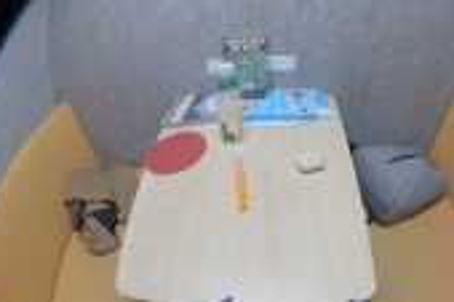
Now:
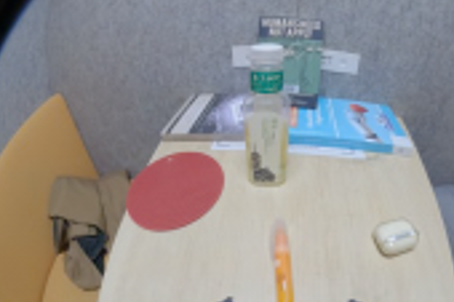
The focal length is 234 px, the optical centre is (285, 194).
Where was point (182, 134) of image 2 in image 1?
[178, 122]
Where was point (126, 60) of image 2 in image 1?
[128, 73]
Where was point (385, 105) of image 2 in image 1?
[319, 89]
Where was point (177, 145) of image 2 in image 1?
[175, 129]
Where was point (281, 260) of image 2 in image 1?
[239, 174]
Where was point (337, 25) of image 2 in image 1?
[277, 37]
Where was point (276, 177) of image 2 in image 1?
[237, 138]
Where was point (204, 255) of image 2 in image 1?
[197, 180]
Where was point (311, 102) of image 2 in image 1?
[262, 94]
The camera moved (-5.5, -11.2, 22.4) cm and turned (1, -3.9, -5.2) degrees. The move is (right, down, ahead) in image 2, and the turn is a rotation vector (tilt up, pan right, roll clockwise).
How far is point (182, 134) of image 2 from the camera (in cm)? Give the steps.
Match in image 1: (178, 122)
Lens distortion: too large to triangulate
Depth by eye ≈ 42.8 cm
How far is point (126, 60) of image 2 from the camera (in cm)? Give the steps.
Match in image 1: (128, 73)
Lens distortion: too large to triangulate
Depth by eye ≈ 44.8 cm
